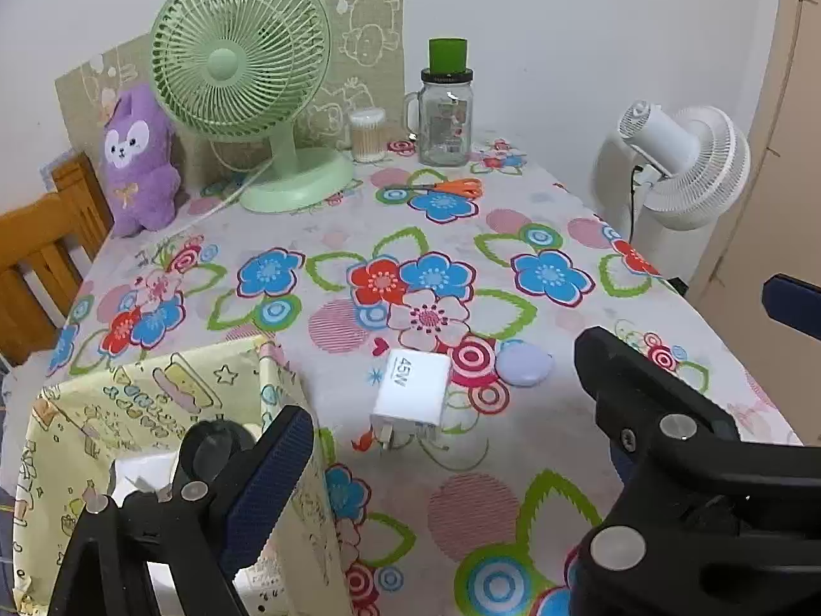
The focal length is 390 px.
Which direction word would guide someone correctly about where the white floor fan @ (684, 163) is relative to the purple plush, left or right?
Right
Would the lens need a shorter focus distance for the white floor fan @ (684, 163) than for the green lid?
No
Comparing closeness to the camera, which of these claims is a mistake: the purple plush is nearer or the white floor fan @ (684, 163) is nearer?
The white floor fan is nearer
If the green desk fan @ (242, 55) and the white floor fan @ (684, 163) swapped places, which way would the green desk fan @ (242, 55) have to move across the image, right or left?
Right
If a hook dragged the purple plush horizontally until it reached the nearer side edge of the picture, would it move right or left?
Left
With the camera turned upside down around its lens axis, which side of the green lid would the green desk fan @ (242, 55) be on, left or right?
Right
